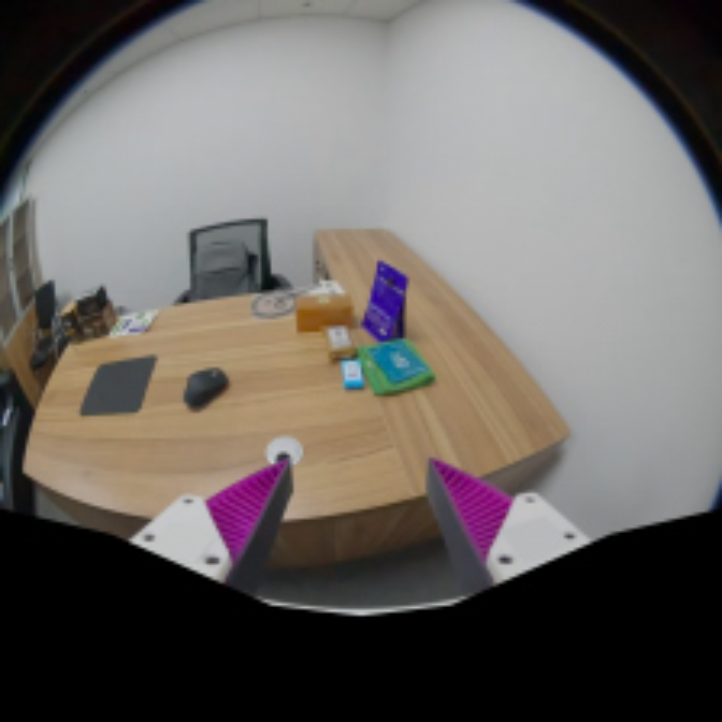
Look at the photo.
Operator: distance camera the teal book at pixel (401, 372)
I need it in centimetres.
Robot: It's roughly 63cm from the lens.
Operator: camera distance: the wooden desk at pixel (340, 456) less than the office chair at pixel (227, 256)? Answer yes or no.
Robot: yes
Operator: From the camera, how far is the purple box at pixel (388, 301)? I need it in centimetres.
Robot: Somewhere near 70cm.
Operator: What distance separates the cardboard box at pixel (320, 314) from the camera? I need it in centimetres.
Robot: It's about 74cm away.
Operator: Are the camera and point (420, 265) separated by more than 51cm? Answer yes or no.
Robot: yes
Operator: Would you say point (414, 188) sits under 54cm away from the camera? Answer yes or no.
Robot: no
